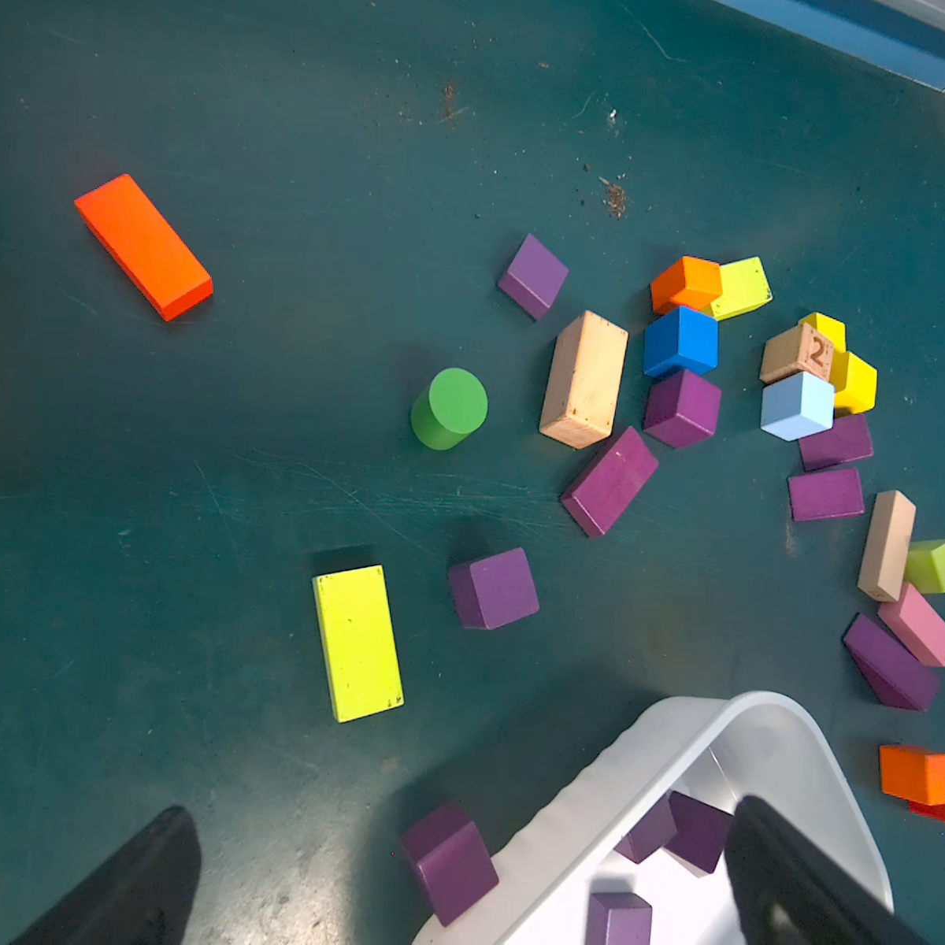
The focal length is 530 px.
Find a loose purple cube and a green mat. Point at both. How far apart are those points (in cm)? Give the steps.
Loose purple cube: at (493, 587), depth ≈ 24.1 cm
Green mat: at (206, 491), depth ≈ 22.8 cm
Gap across the image ≈ 13.1 cm
Depth gap = 24.1 - 22.8 = 1.3 cm
Total distance = √(gap across the image² + depth gap²) = √(13.1² + 1.3²) = 13.2 cm
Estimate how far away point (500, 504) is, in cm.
28.0
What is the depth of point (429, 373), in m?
0.274
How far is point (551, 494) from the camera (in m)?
0.293
